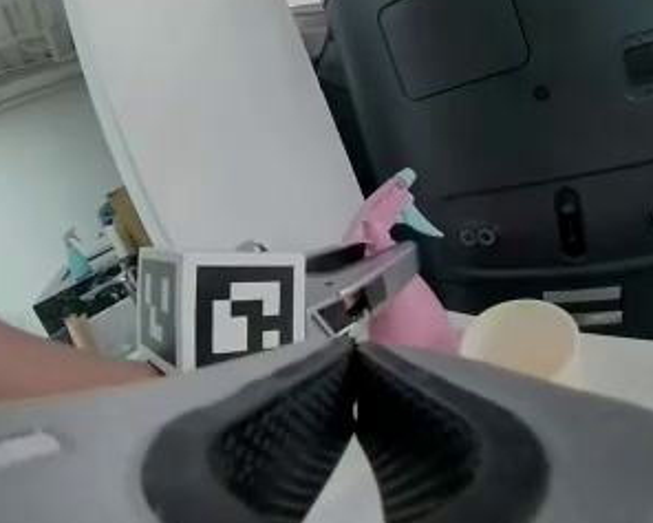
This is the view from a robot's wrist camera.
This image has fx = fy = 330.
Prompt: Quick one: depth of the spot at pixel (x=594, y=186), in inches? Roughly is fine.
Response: about 12 in

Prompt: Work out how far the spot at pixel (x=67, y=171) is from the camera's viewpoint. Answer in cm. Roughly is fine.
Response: about 295 cm

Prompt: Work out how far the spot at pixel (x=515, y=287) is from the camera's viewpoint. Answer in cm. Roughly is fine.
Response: about 42 cm

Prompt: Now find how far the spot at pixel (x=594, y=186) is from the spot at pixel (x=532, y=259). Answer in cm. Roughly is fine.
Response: about 12 cm

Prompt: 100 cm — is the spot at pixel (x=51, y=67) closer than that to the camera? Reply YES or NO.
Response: NO

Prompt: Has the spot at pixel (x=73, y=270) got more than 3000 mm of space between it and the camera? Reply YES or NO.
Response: NO

